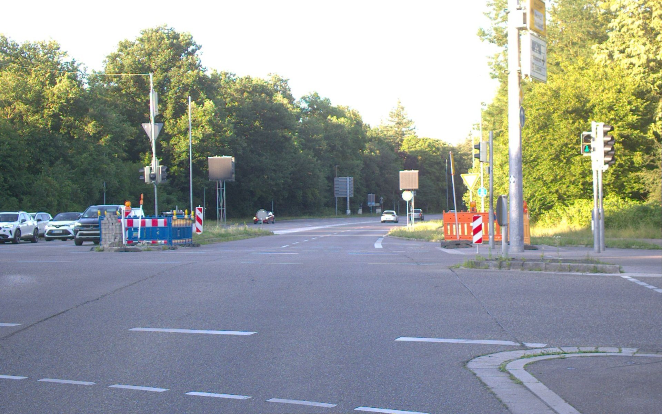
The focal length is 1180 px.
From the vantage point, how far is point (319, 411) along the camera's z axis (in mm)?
8248

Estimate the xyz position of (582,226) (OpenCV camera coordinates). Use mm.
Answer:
(11209, 1058, 52098)

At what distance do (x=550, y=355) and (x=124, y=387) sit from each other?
13.5 ft

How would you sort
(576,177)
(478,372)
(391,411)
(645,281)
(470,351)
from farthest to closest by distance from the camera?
(576,177) → (645,281) → (470,351) → (478,372) → (391,411)

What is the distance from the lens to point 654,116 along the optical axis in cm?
6011

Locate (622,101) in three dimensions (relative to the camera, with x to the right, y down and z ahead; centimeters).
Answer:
(1471, -500, 5911)

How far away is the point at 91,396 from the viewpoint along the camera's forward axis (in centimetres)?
888

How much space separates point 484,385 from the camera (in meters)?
9.38

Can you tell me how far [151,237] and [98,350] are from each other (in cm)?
3040

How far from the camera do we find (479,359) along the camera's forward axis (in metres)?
10.8

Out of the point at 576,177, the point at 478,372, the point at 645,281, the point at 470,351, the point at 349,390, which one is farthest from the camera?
the point at 576,177

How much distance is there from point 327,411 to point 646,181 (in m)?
52.6

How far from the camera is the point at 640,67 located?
2497 inches

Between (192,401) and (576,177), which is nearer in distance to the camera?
(192,401)

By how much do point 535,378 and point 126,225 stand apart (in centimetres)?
2853

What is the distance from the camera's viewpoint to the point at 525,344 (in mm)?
11626

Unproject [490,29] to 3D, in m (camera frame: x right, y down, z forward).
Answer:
(10.71, -11.35, 78.08)

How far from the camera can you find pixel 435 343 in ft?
38.6

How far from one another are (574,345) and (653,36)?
5534cm

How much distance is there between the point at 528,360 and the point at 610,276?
378 inches

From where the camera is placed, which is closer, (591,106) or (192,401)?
(192,401)

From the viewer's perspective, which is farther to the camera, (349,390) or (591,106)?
(591,106)

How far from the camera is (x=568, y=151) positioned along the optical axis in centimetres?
6110
